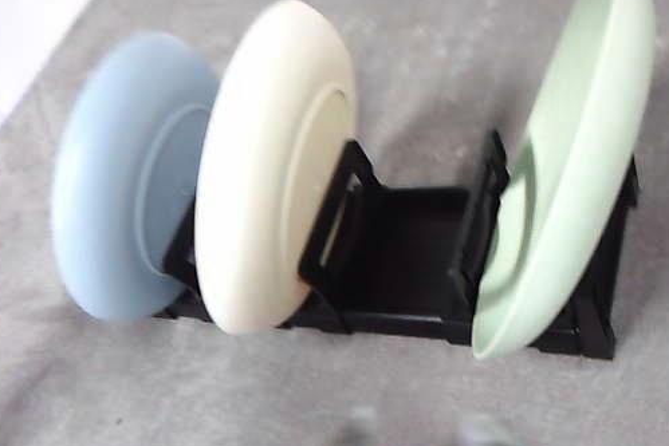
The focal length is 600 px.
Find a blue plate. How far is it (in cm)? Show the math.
Location: (136, 127)
Opposite edges: (104, 317), (152, 33)
Apparent span = √((152 - 104)² + (317 - 33)²) = 288 px
True span ≈ 18.2 cm
Depth = focal length · true span / apparent span = 600 · 18.2 / 288 = 37.9 cm
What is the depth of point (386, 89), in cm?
53.1
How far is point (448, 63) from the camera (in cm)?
51.4
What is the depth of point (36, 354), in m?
0.55
